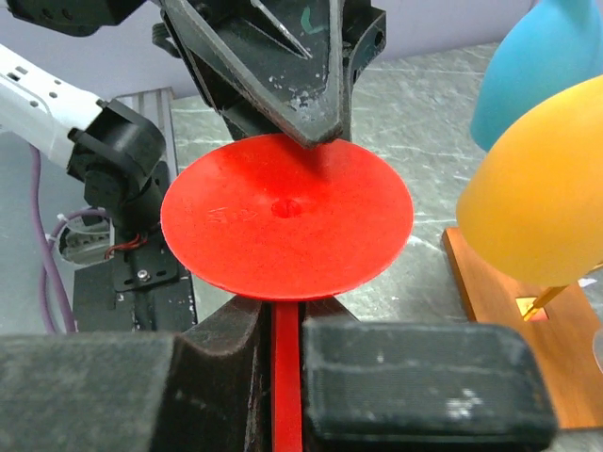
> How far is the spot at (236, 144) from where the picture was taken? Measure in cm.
13.6 cm
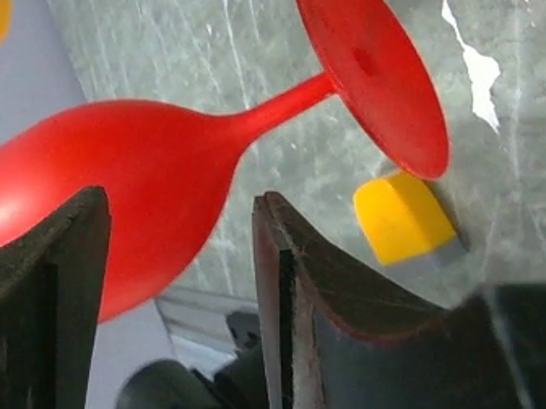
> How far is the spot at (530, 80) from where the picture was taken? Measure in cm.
25.6 cm
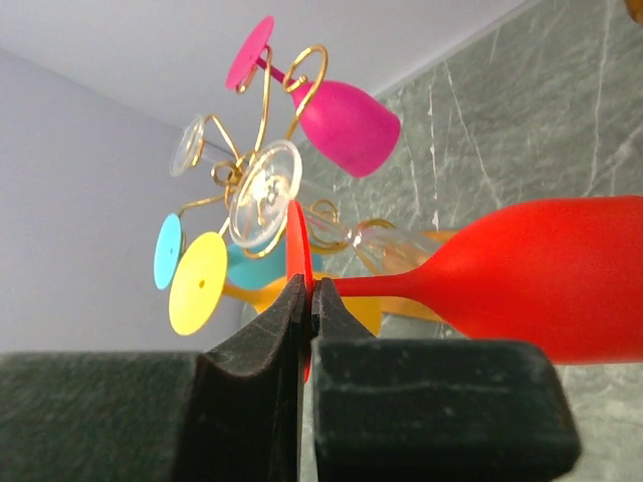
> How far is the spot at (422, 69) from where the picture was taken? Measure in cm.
69.0 cm
